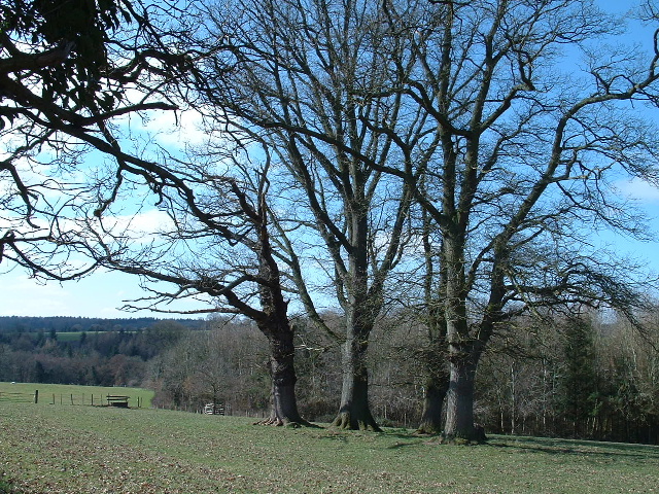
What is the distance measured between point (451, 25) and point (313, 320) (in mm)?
11463

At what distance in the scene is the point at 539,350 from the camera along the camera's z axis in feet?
66.0

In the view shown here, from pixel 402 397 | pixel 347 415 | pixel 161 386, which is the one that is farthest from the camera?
pixel 161 386

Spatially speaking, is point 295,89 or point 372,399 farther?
point 372,399

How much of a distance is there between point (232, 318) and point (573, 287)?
34.5 feet

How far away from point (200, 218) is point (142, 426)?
13633mm

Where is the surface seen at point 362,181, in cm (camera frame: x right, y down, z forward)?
(116, -226, 2197)

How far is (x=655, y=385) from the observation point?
128 feet

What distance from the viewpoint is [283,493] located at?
9.02m

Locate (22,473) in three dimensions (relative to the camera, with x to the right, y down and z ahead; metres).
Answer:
(-4.27, 3.16, 8.83)

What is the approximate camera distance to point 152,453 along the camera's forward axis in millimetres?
12680

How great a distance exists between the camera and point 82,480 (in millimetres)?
8891

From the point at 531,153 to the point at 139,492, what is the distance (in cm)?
1360

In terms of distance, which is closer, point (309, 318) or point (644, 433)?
point (309, 318)

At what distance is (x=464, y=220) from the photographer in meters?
17.6

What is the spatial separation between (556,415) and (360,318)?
93.2 ft

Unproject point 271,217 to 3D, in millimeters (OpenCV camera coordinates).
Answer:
(-2002, -1010, 21844)

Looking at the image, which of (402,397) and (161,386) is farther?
(161,386)

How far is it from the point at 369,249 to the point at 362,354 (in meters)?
3.73

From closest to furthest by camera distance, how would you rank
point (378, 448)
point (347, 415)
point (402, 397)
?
point (378, 448) → point (347, 415) → point (402, 397)

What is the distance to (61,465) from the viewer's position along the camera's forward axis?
9.89 m

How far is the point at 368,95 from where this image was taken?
51.5 feet

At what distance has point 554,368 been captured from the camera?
39938 millimetres
